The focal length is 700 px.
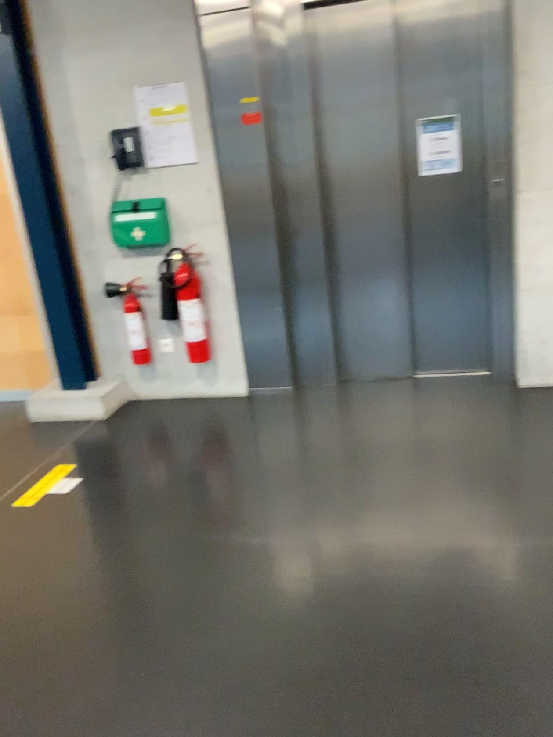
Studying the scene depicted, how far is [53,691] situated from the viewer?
2040 mm

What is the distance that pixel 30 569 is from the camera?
2.66m

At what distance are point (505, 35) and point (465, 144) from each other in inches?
21.9

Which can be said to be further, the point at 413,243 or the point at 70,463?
the point at 413,243

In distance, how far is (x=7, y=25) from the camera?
3881 mm

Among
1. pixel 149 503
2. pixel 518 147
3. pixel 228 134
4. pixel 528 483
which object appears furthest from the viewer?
pixel 228 134

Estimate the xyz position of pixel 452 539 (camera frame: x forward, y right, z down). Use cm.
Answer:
(251, 63, 61)

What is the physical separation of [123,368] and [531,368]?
7.95ft

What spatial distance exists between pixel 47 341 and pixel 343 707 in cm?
308

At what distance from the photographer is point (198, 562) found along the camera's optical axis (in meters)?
2.56

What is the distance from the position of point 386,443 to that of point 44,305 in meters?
2.22

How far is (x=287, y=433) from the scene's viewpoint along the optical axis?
3576 millimetres

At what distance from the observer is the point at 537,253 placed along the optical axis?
11.9 feet

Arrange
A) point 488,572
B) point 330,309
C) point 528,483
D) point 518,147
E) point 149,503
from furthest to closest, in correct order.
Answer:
point 330,309 > point 518,147 > point 149,503 > point 528,483 > point 488,572

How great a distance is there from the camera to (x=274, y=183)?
383cm

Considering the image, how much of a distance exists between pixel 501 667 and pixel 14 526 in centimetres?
202

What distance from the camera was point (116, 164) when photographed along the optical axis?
13.0 ft

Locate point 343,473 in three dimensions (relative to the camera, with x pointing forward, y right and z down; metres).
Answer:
(3.10, 0.30, 0.46)

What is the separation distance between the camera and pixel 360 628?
2131 mm

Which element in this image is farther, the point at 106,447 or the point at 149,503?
the point at 106,447

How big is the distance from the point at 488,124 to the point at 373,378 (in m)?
1.58

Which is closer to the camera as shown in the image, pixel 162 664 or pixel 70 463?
pixel 162 664

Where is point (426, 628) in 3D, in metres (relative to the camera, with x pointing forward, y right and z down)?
(2.09, 0.44, 0.77)
